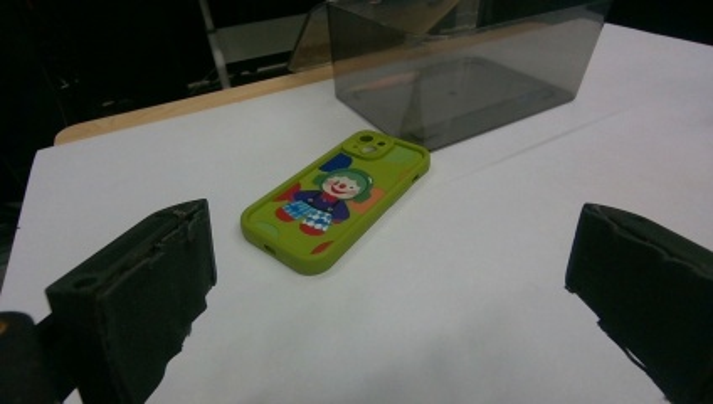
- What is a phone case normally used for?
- It protects a phone from knocks and scratches.
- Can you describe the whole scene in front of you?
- A green phone case with a cartoon clown on it lies on a white tabletop, with a see-through grey box standing behind it. My two dark gripper fingers show at the left and right edges. The background beyond the table is mostly dark and cluttered.
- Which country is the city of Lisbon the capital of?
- Lisbon is the capital of Portugal.
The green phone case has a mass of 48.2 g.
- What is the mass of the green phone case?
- 48.2 g
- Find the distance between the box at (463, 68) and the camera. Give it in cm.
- ~28.5 cm.
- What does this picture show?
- It shows a green phone case with a clown design on a white table, between two dark gripper fingers and in front of a transparent box.
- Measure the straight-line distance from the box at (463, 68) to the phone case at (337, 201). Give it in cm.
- ~14.5 cm.
